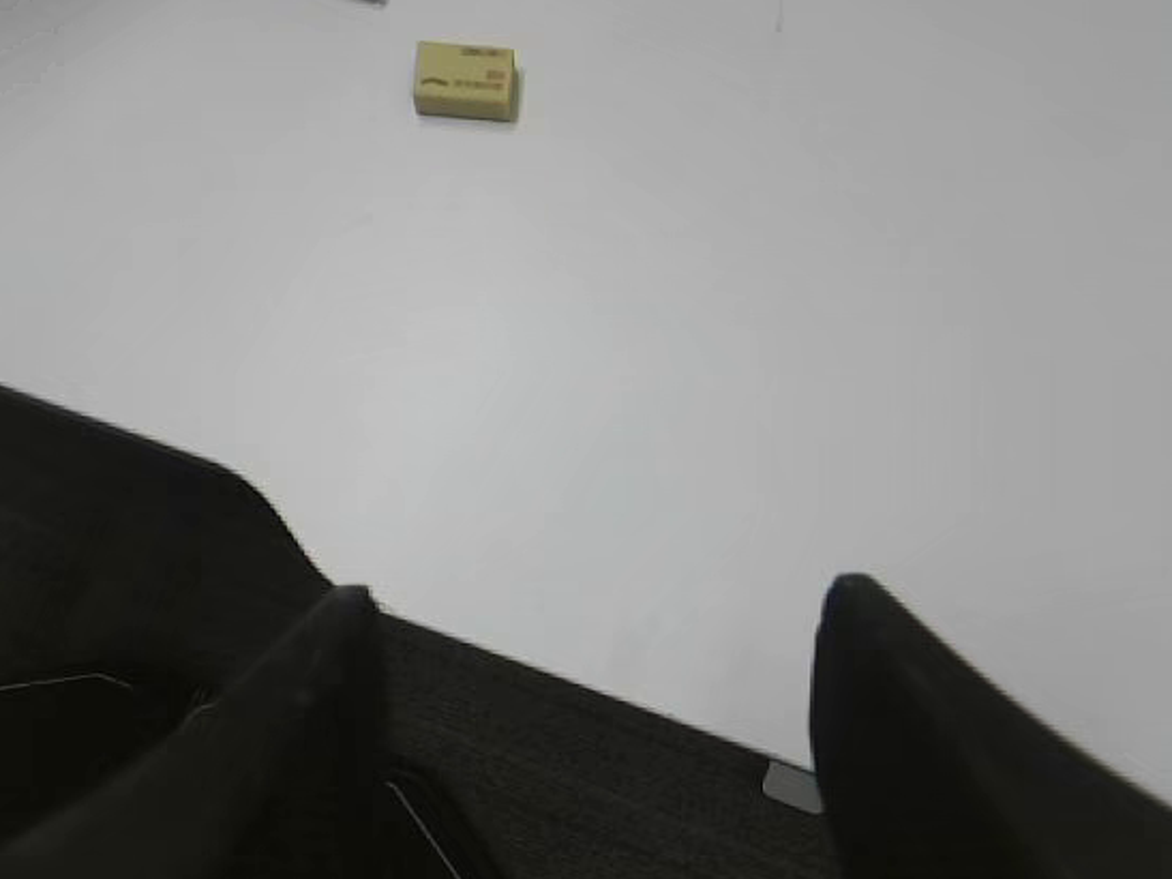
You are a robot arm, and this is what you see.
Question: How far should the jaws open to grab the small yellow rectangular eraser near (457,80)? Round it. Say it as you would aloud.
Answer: Two centimetres

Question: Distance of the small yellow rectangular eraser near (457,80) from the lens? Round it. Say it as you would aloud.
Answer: Thirty-four centimetres

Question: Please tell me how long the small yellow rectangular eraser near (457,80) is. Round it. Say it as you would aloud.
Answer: Three centimetres

